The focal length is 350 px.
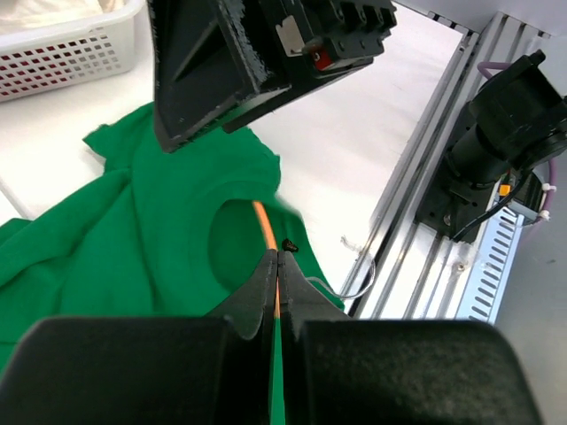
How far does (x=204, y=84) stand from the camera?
128 mm

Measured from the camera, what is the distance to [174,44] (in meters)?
0.13

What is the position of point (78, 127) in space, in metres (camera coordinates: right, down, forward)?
(-0.241, -0.104, 0.399)

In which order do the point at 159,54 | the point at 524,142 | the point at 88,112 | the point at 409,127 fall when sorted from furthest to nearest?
the point at 409,127 > the point at 88,112 > the point at 524,142 > the point at 159,54

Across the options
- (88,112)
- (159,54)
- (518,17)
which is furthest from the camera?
(518,17)

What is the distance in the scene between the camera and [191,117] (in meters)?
0.14

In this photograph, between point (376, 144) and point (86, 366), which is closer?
point (86, 366)

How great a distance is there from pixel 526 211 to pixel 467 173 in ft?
0.30

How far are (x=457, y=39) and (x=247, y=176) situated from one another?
406 millimetres

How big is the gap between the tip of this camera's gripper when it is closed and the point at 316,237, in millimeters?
229

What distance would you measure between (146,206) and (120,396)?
0.35m

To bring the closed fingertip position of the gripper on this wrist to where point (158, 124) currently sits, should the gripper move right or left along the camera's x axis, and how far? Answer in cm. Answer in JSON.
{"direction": "left", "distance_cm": 5.4}

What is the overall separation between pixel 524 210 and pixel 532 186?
0.04 meters

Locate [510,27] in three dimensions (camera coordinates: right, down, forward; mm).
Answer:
(356, -298, 539)

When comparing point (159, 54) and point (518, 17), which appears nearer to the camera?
point (159, 54)

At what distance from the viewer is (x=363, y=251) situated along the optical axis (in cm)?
37.5

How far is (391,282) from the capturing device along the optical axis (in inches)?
14.37

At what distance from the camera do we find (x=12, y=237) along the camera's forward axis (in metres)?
0.31

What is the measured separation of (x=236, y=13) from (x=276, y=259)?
0.271 ft

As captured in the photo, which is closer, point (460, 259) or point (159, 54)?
point (159, 54)

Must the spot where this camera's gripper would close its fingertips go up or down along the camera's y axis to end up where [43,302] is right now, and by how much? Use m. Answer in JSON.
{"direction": "down", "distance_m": 0.056}

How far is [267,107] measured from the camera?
17.9 cm

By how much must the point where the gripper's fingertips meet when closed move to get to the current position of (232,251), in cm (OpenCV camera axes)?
(-5.2, 1.7, 20.9)

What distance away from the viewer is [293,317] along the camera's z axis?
78 millimetres

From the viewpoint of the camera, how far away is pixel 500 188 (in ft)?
1.41

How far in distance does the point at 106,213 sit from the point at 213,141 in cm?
13.3

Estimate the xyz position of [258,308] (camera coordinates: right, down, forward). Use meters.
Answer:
(-0.006, 0.023, 0.085)
